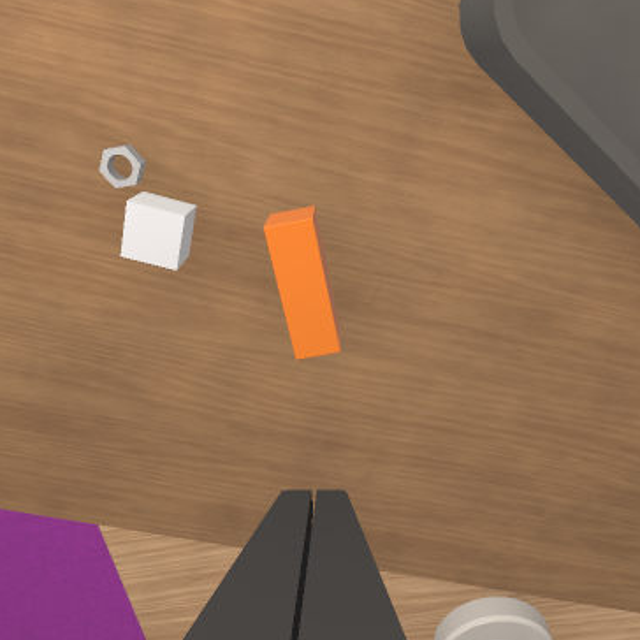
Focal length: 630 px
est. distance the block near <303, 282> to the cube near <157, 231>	79 mm
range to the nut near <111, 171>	344 mm
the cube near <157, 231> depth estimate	331 mm
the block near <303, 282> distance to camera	331 mm
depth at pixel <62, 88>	338 mm
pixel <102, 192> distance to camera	354 mm
